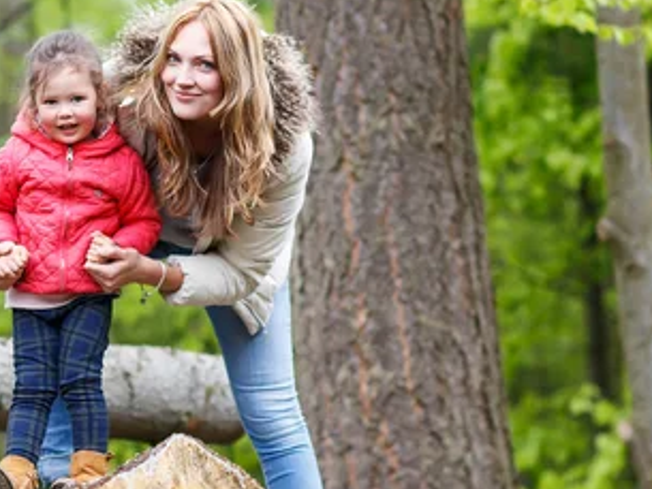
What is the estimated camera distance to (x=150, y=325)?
25540 mm

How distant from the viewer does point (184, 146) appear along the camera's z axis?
24.6 ft

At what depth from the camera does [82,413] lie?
759 cm

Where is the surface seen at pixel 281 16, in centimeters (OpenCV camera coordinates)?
(-18, -92, 1244)

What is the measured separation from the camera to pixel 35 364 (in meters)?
7.59

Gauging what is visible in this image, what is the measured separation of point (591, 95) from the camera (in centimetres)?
2322

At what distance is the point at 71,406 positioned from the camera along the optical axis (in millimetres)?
7610

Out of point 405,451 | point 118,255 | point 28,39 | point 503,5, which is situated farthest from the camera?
point 28,39

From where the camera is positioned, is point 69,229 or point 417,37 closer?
point 69,229

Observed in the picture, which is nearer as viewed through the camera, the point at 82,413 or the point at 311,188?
the point at 82,413

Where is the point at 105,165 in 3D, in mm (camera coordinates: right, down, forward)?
(-528, -190, 7444)

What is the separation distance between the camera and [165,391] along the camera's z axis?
13028mm

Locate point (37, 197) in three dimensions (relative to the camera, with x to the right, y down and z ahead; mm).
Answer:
(-693, -113, 7441)

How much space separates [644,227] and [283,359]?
751 cm

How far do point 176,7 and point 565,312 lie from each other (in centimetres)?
2183

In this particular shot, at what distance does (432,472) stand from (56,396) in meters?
4.11

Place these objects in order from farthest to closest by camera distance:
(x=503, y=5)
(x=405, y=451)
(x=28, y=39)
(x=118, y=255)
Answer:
(x=28, y=39)
(x=503, y=5)
(x=405, y=451)
(x=118, y=255)

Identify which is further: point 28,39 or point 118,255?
point 28,39

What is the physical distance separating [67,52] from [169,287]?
616mm

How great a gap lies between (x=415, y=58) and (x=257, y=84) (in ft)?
15.8

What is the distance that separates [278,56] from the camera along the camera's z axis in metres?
7.73

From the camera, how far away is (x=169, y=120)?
741cm

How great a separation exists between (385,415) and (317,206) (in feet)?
3.04
